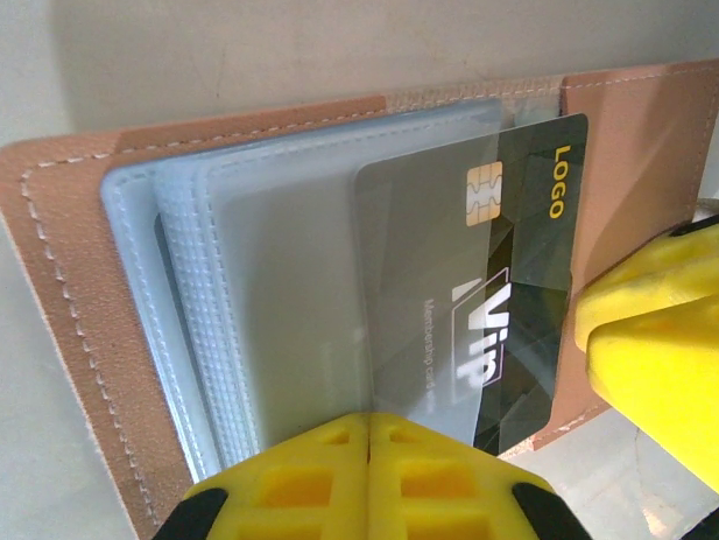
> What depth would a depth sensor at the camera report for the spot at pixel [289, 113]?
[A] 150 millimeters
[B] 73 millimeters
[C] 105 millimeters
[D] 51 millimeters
B
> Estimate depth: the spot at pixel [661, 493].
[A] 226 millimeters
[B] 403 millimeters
A
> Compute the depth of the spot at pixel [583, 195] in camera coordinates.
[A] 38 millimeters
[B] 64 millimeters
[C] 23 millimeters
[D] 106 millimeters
D
